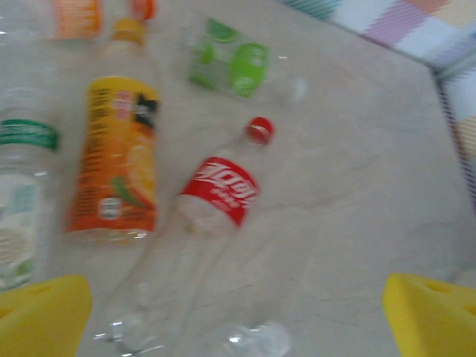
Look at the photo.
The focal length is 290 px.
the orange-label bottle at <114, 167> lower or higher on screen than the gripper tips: higher
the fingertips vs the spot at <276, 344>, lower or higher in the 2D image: higher
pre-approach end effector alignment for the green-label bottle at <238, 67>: right: 0.5 cm; up: 4.4 cm
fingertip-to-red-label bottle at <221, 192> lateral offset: left: 1.1 cm
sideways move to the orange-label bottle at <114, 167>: left: 8.7 cm
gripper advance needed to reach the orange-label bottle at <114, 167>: 12.5 cm
